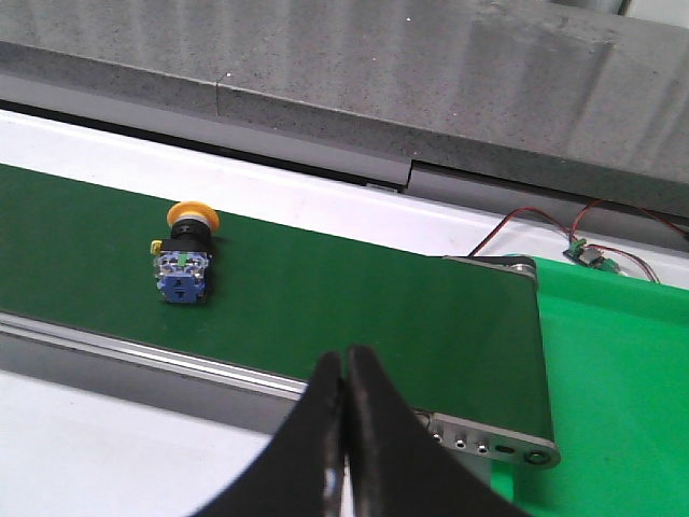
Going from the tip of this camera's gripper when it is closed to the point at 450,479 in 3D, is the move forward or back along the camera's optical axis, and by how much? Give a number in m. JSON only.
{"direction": "back", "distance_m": 0.050}

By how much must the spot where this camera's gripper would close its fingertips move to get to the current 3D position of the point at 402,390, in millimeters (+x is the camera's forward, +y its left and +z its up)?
(224, -36, -61)

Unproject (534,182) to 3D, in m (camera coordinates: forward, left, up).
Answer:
(0.570, -0.207, 0.068)

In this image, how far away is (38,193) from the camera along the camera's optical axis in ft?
1.46

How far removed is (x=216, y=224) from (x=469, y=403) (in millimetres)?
231

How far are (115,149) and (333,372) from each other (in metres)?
0.61

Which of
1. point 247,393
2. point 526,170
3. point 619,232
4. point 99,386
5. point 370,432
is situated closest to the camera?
point 370,432

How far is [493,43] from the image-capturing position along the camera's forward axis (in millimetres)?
799

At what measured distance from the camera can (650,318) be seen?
50.6cm

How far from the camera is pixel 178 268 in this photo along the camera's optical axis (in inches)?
14.10

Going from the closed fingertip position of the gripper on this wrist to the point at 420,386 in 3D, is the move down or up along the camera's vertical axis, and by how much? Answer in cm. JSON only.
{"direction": "down", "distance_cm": 5.9}

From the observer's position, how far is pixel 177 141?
2.128 ft

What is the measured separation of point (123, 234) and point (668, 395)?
46.2 centimetres

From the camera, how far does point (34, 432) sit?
0.37 meters

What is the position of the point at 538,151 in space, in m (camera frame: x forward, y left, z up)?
(0.553, -0.205, 0.098)

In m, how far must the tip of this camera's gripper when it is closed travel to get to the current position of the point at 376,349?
0.25

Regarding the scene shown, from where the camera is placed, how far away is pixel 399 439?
7.7 cm

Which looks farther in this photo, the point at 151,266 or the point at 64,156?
the point at 64,156

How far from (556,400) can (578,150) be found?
27.6 centimetres

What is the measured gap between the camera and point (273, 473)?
69 millimetres

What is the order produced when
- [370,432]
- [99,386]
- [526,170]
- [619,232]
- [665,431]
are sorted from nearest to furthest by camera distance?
[370,432]
[99,386]
[665,431]
[526,170]
[619,232]

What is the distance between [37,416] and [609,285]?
489mm

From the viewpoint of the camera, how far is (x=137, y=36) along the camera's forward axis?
26.03 inches

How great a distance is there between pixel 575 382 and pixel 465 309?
126 mm

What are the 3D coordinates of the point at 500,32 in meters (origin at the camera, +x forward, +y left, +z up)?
(0.839, -0.249, 0.335)

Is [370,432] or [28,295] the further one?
[28,295]

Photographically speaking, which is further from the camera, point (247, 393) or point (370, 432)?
point (247, 393)
